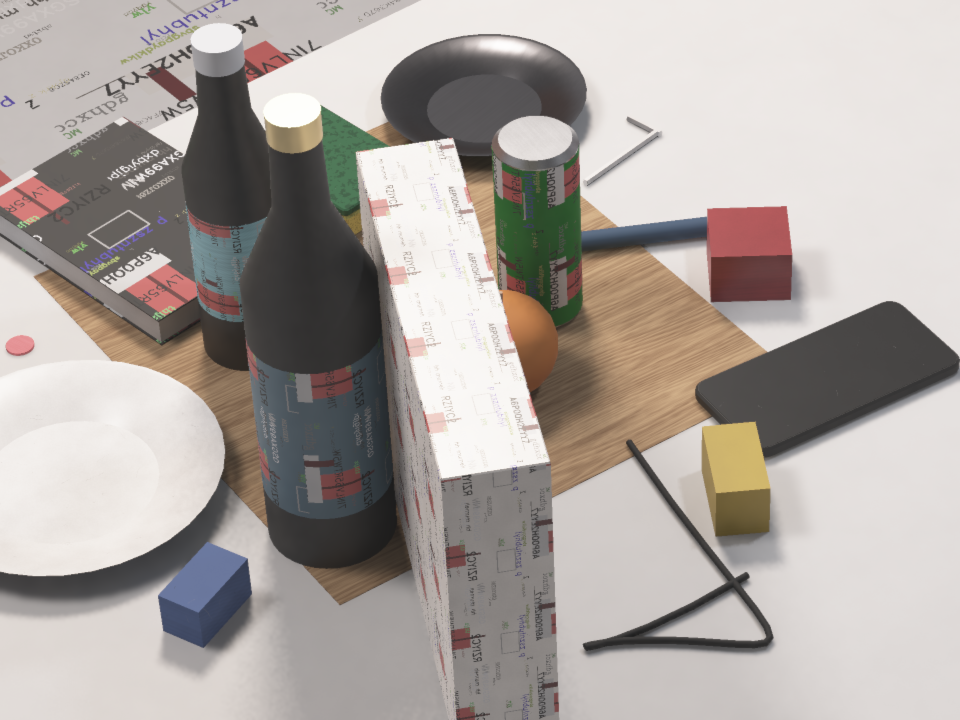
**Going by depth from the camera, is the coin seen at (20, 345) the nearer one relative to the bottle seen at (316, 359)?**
nope

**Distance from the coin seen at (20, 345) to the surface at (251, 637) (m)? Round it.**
The distance of the surface at (251, 637) from the coin seen at (20, 345) is about 0.3 m.

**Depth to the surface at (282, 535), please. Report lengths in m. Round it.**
The camera is separated from the surface at (282, 535) by 1.8 m.

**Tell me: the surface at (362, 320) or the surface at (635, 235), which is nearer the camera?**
In this photo, of the surface at (362, 320) and the surface at (635, 235), the one closer to the camera is the surface at (362, 320).

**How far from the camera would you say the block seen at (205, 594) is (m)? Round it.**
The depth of the block seen at (205, 594) is 1.7 m.

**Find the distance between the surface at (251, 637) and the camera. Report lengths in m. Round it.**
From the viewpoint of this photo, the surface at (251, 637) is 1.8 m away.

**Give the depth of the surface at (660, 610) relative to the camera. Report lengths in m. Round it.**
From where the picture was taken, the surface at (660, 610) is about 1.8 m away.

